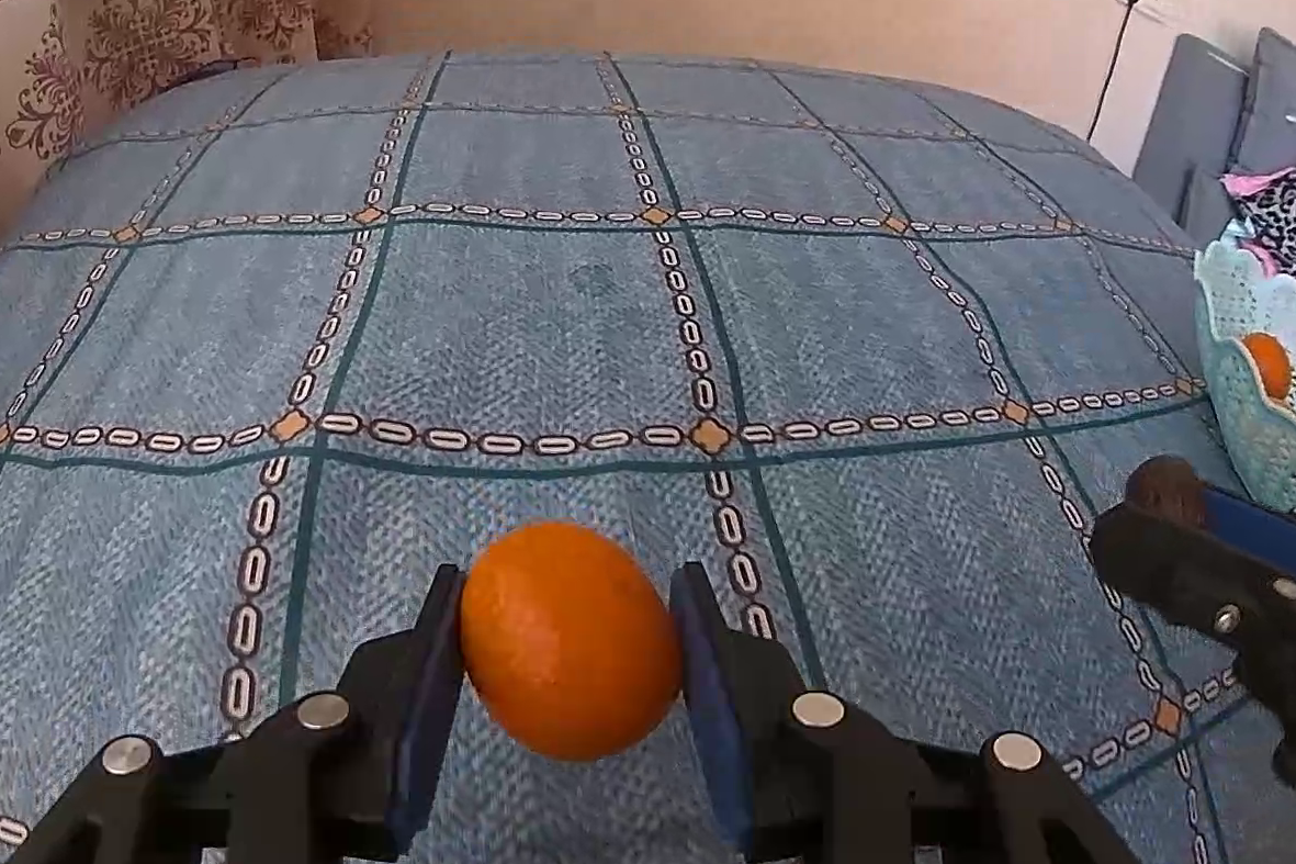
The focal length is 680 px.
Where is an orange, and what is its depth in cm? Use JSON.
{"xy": [567, 634], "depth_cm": 9.6}
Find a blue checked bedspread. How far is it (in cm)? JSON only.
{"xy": [854, 346], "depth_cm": 23.7}
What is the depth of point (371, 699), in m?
0.083
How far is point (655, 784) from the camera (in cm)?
13.2
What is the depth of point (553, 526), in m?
0.113
